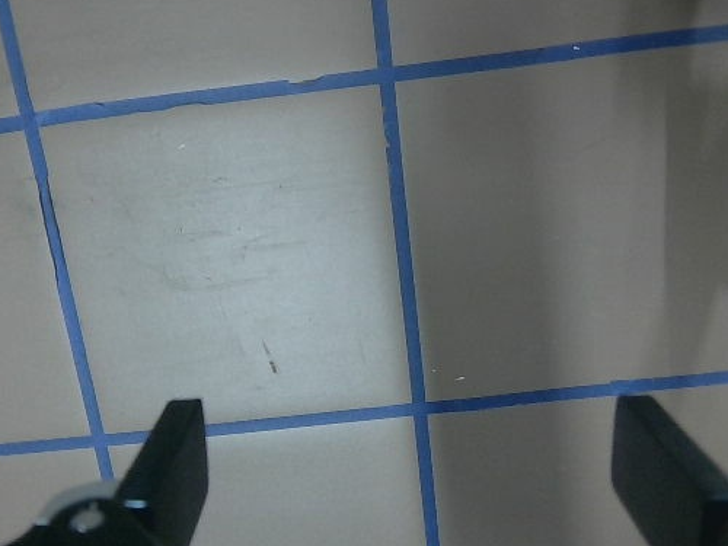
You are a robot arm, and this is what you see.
Which would the camera see as farther away: pixel <492, 80> or pixel <380, 465>?
(A) pixel <380, 465>
(B) pixel <492, 80>
A

Measure the straight-line distance from pixel <724, 369> to pixel <420, 246>.
(A) 51.0 cm
(B) 111.1 cm
(C) 23.4 cm
(D) 10.8 cm
C

how far away is pixel <360, 465> from the camera in this shot
(A) 24.2 cm
(B) 51.0 cm
B

Find the depth of pixel <420, 246>.
(A) 102.1 cm
(B) 21.1 cm
(C) 224.4 cm
(D) 46.5 cm
D

How far back from the lens is pixel <724, 369>?
(A) 26.2 cm
(B) 48.6 cm
(C) 89.8 cm
(D) 166.2 cm
B

Check: pixel <472, 137> nearer than 70 cm to camera?
(A) No
(B) Yes
B

